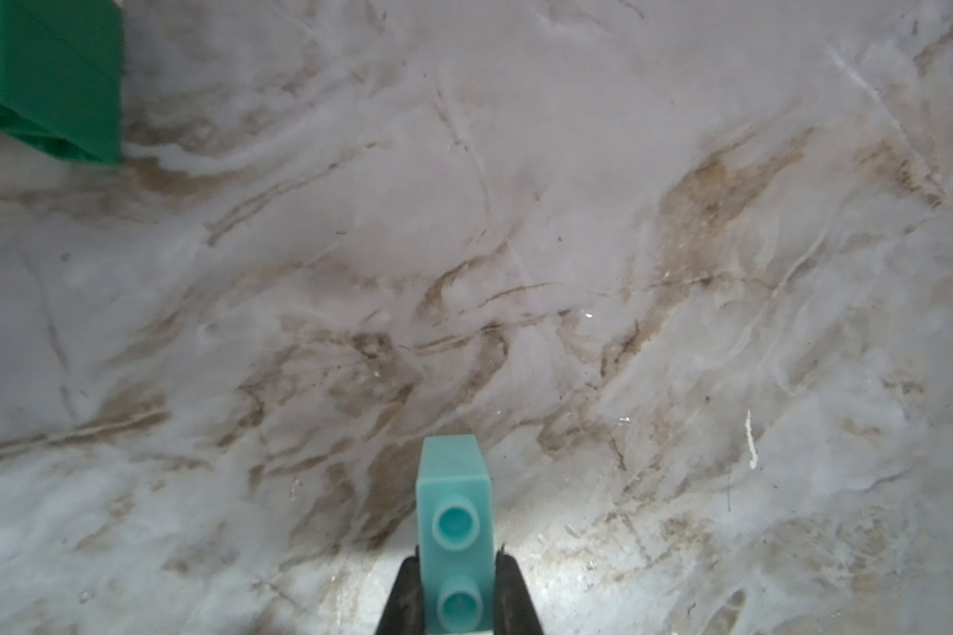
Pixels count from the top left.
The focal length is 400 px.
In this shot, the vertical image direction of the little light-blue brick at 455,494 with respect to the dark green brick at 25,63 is down.
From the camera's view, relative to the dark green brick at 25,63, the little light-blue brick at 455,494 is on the right.
